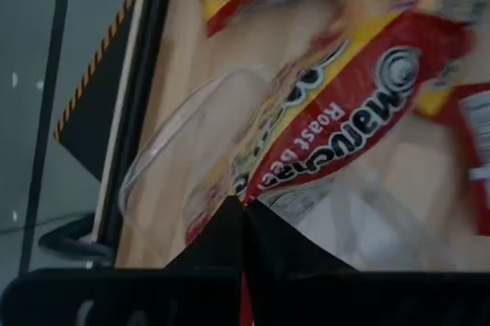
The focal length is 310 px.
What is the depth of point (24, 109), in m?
1.446
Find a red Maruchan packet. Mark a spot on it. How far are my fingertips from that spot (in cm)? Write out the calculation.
Where the fingertips would meet: at (245, 212), depth ≈ 11.0 cm
Red Maruchan packet: at (480, 112), depth ≈ 23.3 cm
Ahead = object depth - fingertip depth = 23.3 - 11.0 = 12.3 cm
Right of the fingertips ≈ 19.3 cm
Down from the fingertips ≈ -5.5 cm
Straight-line distance = sqrt(ahead^2 + right^2 + down^2) = sqrt(12.3^2 + 19.3^2 + (-5.5)^2) = 23.5 cm
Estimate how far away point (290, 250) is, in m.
0.067
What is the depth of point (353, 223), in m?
0.287
